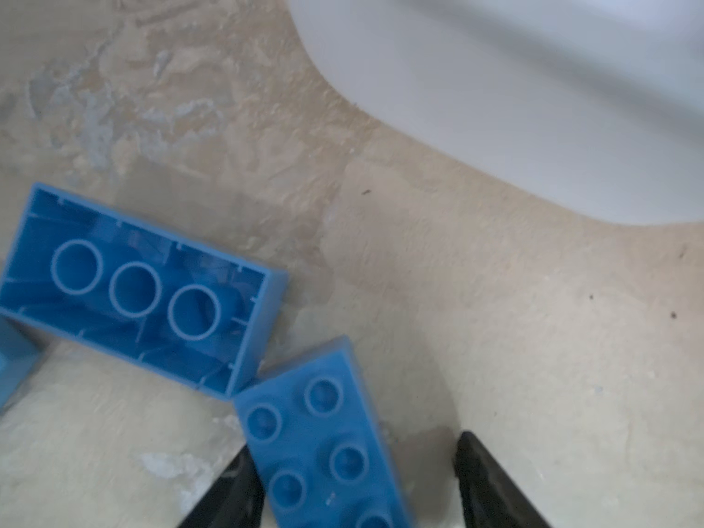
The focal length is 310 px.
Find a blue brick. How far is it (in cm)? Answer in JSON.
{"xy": [306, 413], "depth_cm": 7.7}
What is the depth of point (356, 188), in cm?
10.0
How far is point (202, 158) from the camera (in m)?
0.101
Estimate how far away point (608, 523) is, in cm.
9.6
